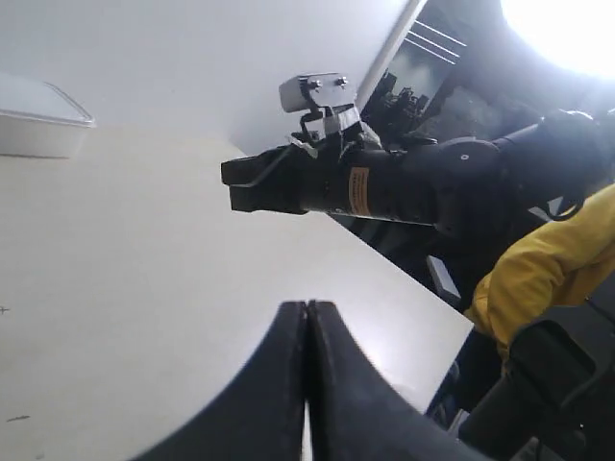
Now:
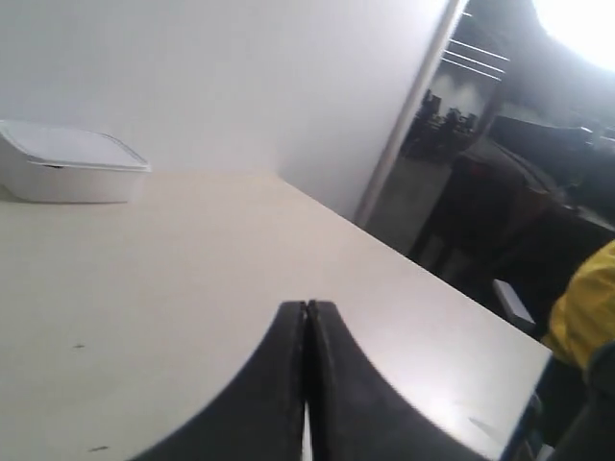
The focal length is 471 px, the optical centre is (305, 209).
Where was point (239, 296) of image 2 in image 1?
[183, 261]
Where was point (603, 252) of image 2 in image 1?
[532, 236]
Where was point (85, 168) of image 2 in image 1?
[23, 119]
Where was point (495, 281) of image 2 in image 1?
[428, 258]
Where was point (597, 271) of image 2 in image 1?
[523, 253]
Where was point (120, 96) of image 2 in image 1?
[65, 44]
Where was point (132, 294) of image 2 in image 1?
[71, 254]
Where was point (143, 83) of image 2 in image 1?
[91, 32]
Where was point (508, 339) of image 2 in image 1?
[436, 312]
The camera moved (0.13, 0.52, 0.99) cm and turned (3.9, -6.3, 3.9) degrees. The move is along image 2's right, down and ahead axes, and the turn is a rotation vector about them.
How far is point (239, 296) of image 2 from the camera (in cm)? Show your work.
Same point in image 1: (183, 261)
Lens distortion: small
Corrected for the turn = (183, 261) rotated by (-3.9, 6.3, -3.9) degrees = (241, 299)
Parallax in y = 299 - 296 = 3 px, too small to triangulate
Depth ≈ 59.7 cm
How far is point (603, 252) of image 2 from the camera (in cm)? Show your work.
Same point in image 1: (532, 236)
Lens distortion: small
Corrected for the turn = (532, 236) rotated by (-3.9, 6.3, -3.9) degrees = (604, 253)
Parallax in x = 604 - 603 = 1 px, too small to triangulate
Depth ≈ 105.8 cm
